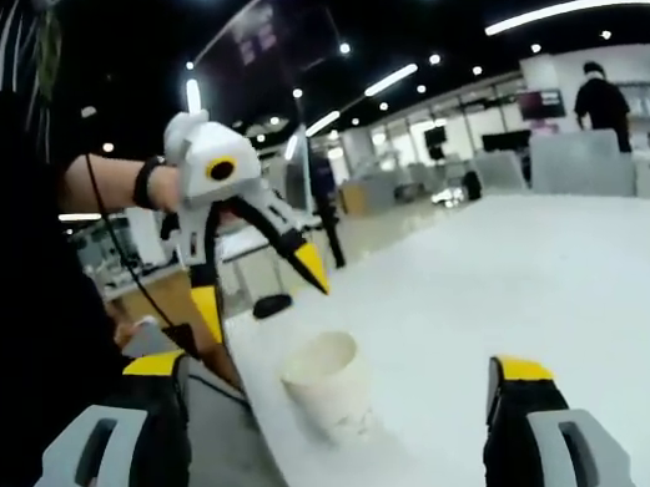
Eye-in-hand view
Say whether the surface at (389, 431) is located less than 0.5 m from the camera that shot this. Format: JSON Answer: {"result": true}
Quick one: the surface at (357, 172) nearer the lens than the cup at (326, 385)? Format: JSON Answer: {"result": false}
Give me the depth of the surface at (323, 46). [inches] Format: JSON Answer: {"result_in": 19.8}
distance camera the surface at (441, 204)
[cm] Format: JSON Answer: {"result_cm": 454.3}
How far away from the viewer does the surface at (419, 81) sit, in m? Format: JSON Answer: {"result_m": 4.713}
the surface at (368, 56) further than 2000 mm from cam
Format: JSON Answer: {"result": true}
